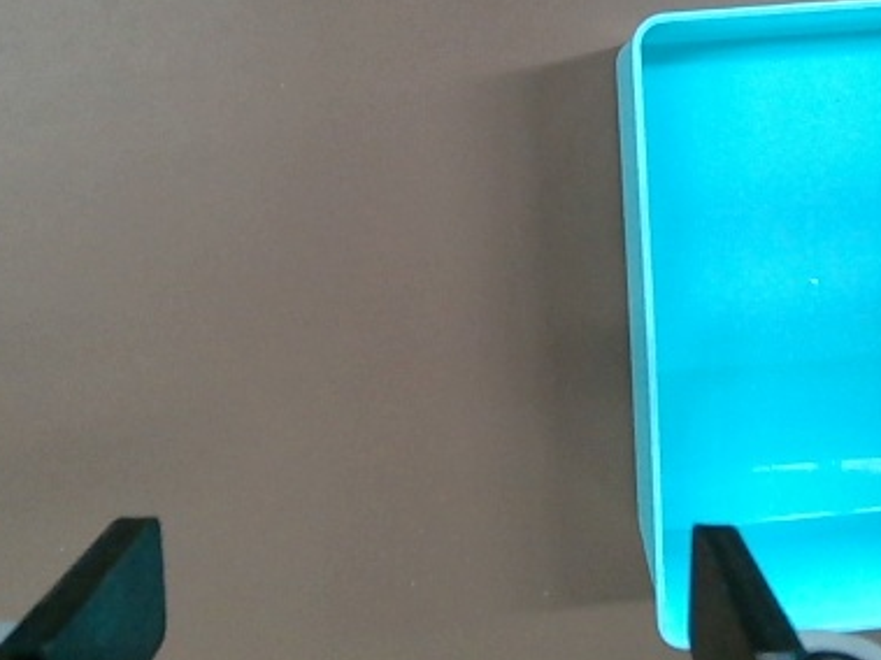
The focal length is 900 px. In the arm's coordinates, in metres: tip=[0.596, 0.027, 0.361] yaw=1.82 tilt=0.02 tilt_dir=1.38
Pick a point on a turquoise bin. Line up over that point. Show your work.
Turquoise bin: at (877, 191)
Spot straight below the gripper: (457, 242)
Gap right in the image ≈ 0.247 m
Gap up in the image ≈ 0.026 m
Image right, in the arm's axes = (cos(yaw), sin(yaw)) = (cos(1.82), sin(1.82)) = (-0.247, 0.969)
Image up, in the arm's axes = (-sin(yaw), cos(yaw)) = (-0.969, -0.247)
Move = gap right × image right + gap up × image up = 0.247 × (-0.247, 0.969) + 0.026 × (-0.969, -0.247) = (-0.086, 0.233) m
Target = tip + move = (0.596, 0.027) + (-0.086, 0.233) = (0.510, 0.260) m
Length of the move = √((-0.086)² + 0.233²) = 0.248 m
Already lined up (within 0.02 m)? 0.248 ≥ 0.02, so no
